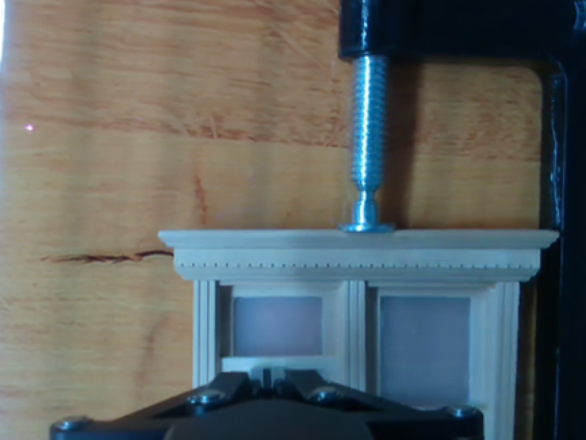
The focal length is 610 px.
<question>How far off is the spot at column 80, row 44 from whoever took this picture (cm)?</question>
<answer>26.3 centimeters.</answer>
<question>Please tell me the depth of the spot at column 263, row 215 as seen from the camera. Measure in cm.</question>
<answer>27.0 centimeters.</answer>
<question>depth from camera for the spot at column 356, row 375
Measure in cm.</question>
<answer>26.3 centimeters.</answer>
